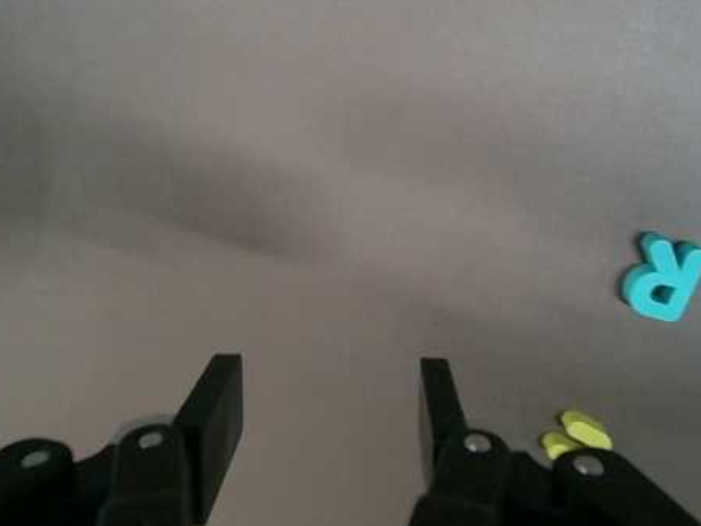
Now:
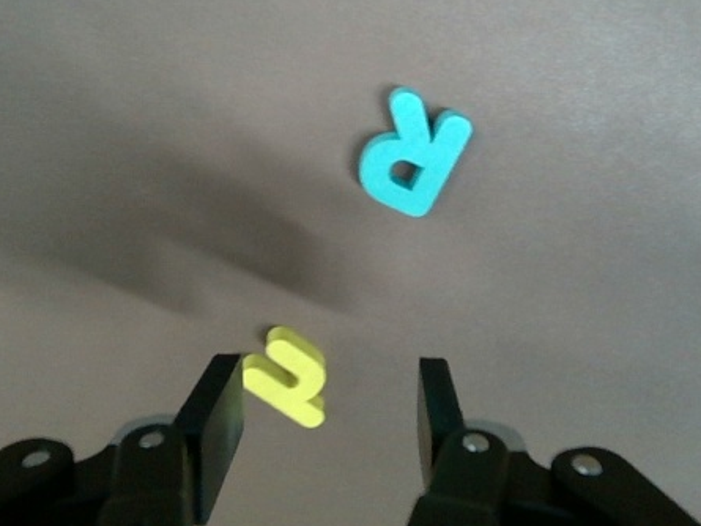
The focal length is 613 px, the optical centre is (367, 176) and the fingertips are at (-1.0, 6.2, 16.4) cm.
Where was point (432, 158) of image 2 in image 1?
[681, 280]
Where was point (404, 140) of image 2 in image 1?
[659, 272]
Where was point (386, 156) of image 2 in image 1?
[647, 284]
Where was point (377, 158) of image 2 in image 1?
[640, 286]
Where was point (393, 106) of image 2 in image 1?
[650, 250]
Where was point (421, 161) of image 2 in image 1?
[673, 284]
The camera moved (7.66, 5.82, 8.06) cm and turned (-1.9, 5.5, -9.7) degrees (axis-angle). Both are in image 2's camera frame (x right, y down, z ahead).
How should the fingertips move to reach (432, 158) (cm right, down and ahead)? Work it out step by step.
Match in image 1: (681, 280)
Lens distortion: small
Without the rotation = (681, 280) rotated by (1.9, -5.5, 9.7) degrees = (590, 300)
Disparity in x = 590 - 432 = 158 px
Pixels from centre = 590 - 367 = 223 px
Depth = (focal length * move right - pixels from centre * move ahead) / disparity = (613 * 7.66 - 223 * 8.06) / 158 = (4695.58 - 1797.38) / 158 = 2898.2 / 158 = 18.3 cm
Right of the camera = (x - centre x) * depth / focal length = (432 - 367) * 18.3 / 613 = 1.9 cm
Down from the camera = (y - centre y) * depth / focal length = (158 - 176) * 18.3 / 613 = -0.5 cm
From the fingertips = (right, down, depth) - fingertips = (1.9, -0.5, 18.3) - (-1.0, 6.2, 16.4) = (2.9, -6.7, 1.9) cm
Would the fingertips close on that exact spot? no
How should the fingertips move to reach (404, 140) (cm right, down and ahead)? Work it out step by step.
Match in image 1: (659, 272)
Lens distortion: small
Without the rotation = (659, 272) rotated by (1.9, -5.5, 9.7) degrees = (571, 289)
Disparity in x = 571 - 404 = 167 px
Pixels from centre = 571 - 367 = 204 px
Depth = (focal length * move right - pixels from centre * move ahead) / disparity = (613 * 7.66 - 204 * 8.06) / 167 = (4695.58 - 1644.24) / 167 = 3051.34 / 167 = 18.3 cm
Right of the camera = (x - centre x) * depth / focal length = (404 - 367) * 18.3 / 613 = 1.1 cm
Down from the camera = (y - centre y) * depth / focal length = (140 - 176) * 18.3 / 613 = -1.1 cm
From the fingertips = (right, down, depth) - fingertips = (1.1, -1.1, 18.3) - (-1.0, 6.2, 16.4) = (2.1, -7.3, 1.9) cm
Would the fingertips close on that exact spot? no
